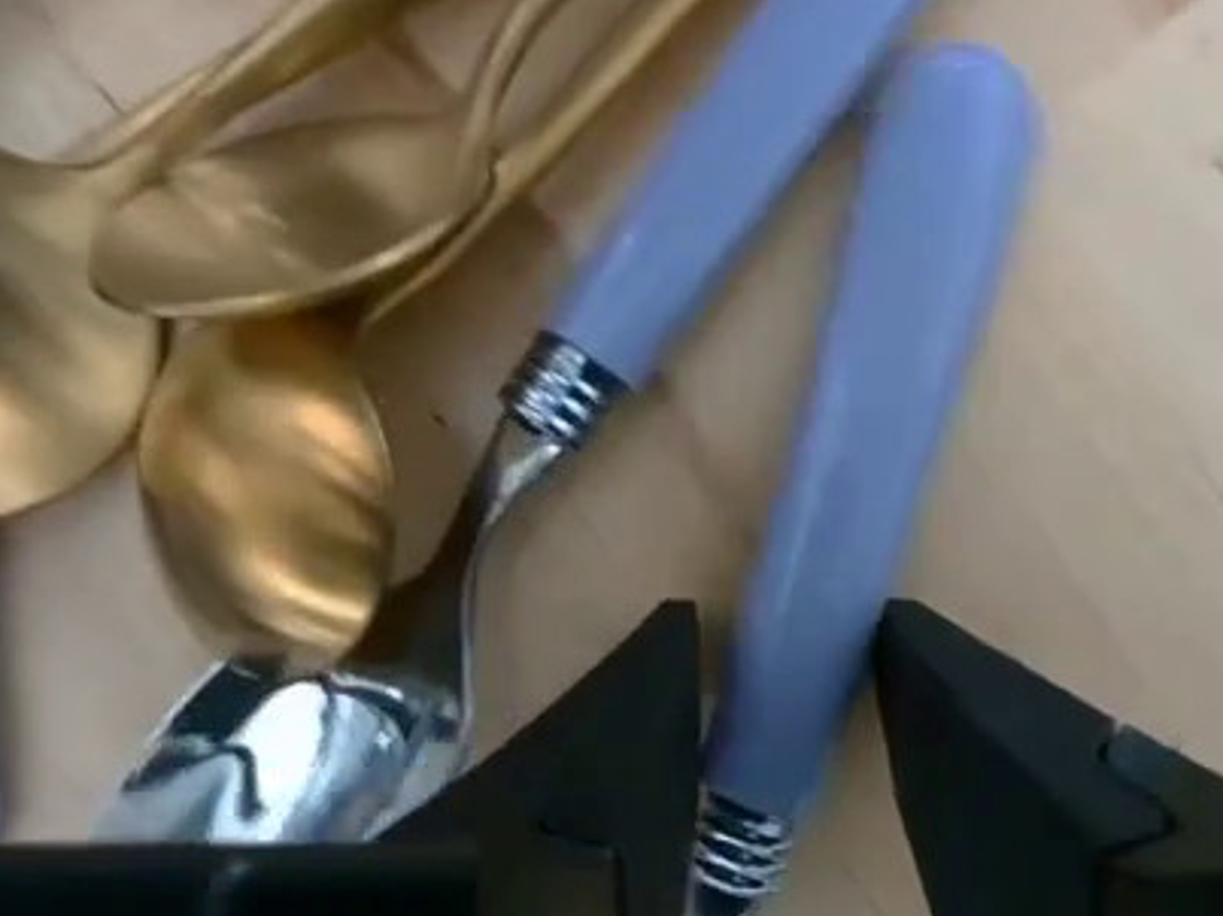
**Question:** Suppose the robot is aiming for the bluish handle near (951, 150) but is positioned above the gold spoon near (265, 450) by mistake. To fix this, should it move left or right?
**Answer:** right

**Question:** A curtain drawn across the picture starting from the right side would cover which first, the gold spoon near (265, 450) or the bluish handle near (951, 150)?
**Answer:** the bluish handle

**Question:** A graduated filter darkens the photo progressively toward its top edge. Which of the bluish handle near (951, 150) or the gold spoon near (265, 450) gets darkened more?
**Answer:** the bluish handle

